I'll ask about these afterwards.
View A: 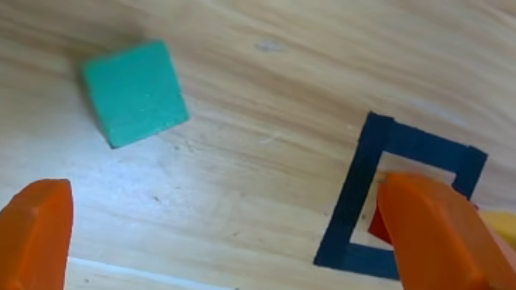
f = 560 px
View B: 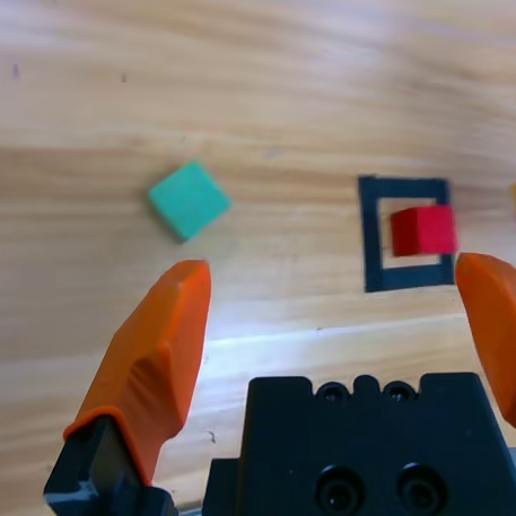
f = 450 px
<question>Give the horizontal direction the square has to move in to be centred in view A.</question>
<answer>right</answer>
